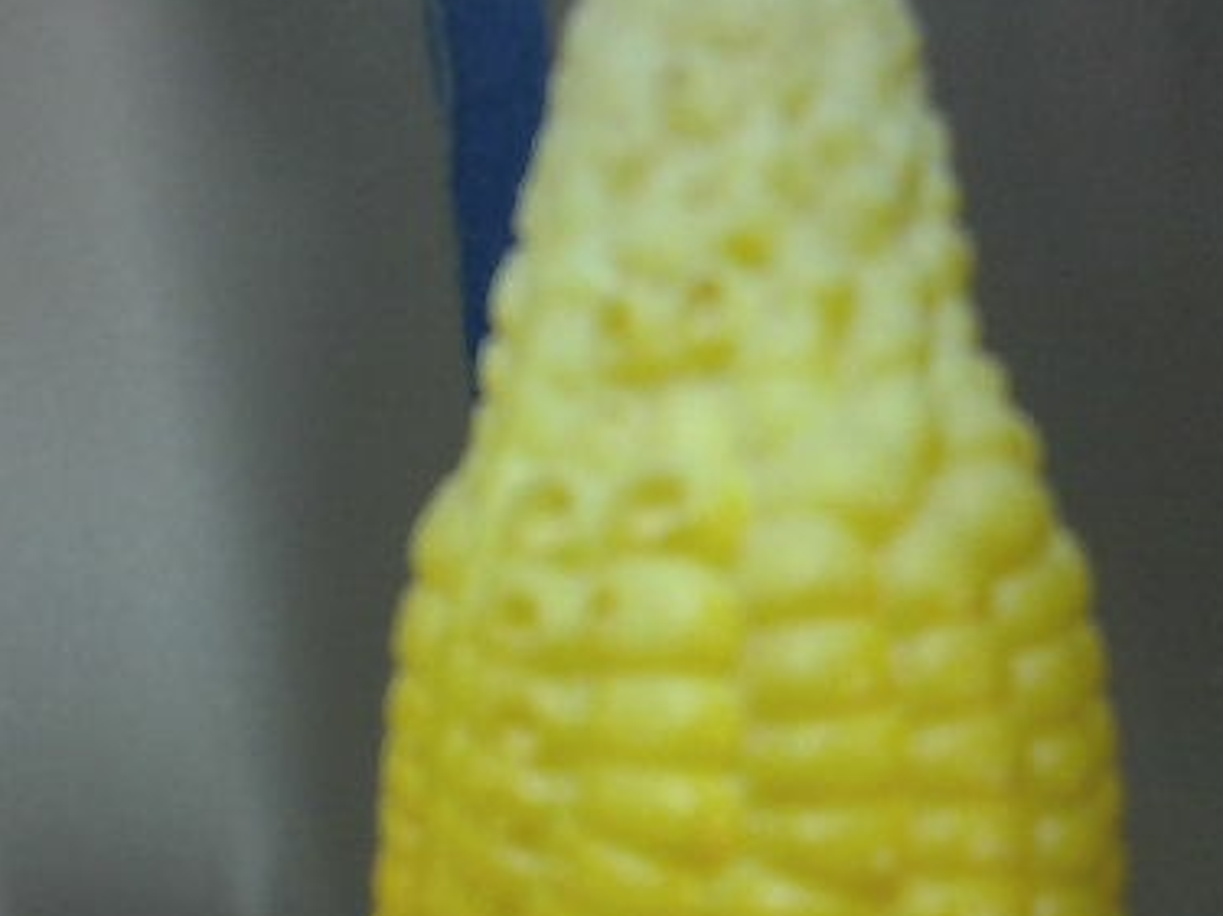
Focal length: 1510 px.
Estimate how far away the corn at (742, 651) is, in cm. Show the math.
True size ≈ 4.5 cm
Endpoints: (396, 651), (1103, 651)
Apparent size = 1103 - 396 = 707 px
Distance = focal length × true size / apparent size = 1510 × 4.5 / 707 = 9.6 cm
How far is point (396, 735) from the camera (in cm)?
10.2
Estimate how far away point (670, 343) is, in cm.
8.9
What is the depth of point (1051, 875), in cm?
9.2
